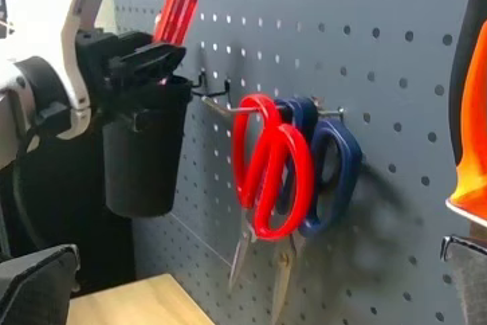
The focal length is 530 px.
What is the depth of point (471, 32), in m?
0.188
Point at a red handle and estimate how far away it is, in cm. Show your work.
Location: (281, 140)
Edge pixels: (262, 96), (283, 236)
Apparent span = sqrt((283 - 262)**2 + (236 - 96)**2) = 142 px
Actual span ~ 9.1 cm
Depth = focal length * actual span / apparent span = 530 * 9.1 / 142 = 34.0 cm
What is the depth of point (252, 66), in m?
0.403
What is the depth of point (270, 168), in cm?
32.6
